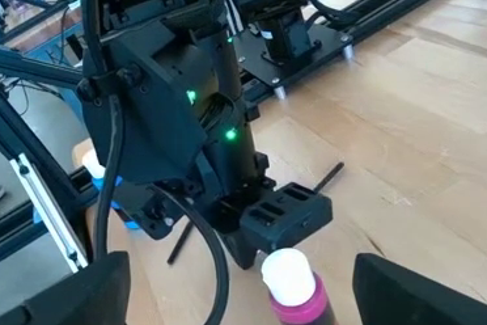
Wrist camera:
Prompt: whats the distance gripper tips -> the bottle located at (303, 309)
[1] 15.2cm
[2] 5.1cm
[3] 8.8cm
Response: 1

